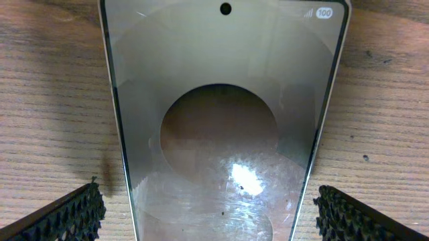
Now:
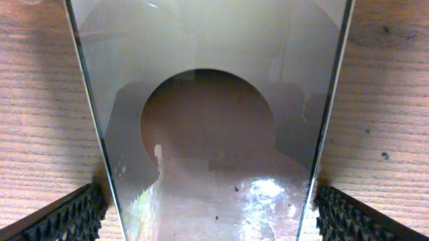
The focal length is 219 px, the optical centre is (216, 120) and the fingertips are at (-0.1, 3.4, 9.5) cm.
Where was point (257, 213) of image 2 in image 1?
[259, 208]
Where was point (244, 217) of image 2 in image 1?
[247, 212]
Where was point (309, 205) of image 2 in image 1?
[303, 201]
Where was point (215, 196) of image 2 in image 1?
[222, 194]
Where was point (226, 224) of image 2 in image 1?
[231, 219]
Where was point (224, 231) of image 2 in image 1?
[228, 225]
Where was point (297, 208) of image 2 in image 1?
[293, 203]
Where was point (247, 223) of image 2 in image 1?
[249, 217]
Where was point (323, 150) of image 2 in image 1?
[316, 153]
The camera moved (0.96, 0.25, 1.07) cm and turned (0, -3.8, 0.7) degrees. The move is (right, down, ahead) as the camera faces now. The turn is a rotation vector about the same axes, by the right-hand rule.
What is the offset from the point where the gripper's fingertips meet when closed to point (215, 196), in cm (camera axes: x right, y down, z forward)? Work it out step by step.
Same point in image 1: (222, 194)
Lens distortion: small
Corrected for the turn = (222, 194) rotated by (0, 3.8, -0.7) degrees = (237, 194)
Shift in x = 237 - 215 = 22 px
Pixels from centre = 237 - 216 = 21 px
Depth = (focal length * move right - pixels from centre * move ahead) / shift = (219 * 0.96 - 21 * 1.07) / 22 = (210.24 - 22.47) / 22 = 187.77 / 22 = 8.5 cm
Right of the camera = (x - centre x) * depth / focal length = (215 - 216) * 8.5 / 219 = 0.0 cm
Down from the camera = (y - centre y) * depth / focal length = (196 - 120) * 8.5 / 219 = 2.9 cm
Offset = (right, down, depth) - fingertips = (0.0, 2.9, 8.5) - (-0.1, 3.4, 9.5) = (0.1, -0.5, -1.0) cm
Between the fingers? yes
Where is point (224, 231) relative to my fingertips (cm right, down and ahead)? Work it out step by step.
Same point in image 1: (228, 225)
Lens distortion: small
Corrected for the turn = (228, 225) rotated by (0, 3.8, -0.7) degrees = (244, 225)
Shift in x = 244 - 224 = 20 px
Pixels from centre = 244 - 216 = 28 px
Depth = (focal length * move right - pixels from centre * move ahead) / shift = (219 * 0.96 - 28 * 1.07) / 20 = (210.24 - 29.96) / 20 = 180.28 / 20 = 9.0 cm
Right of the camera = (x - centre x) * depth / focal length = (224 - 216) * 9.0 / 219 = 0.3 cm
Down from the camera = (y - centre y) * depth / focal length = (231 - 120) * 9.0 / 219 = 4.6 cm
Offset = (right, down, depth) - fingertips = (0.3, 4.6, 9.0) - (-0.1, 3.4, 9.5) = (0.4, 1.2, -0.5) cm
Between the fingers? yes
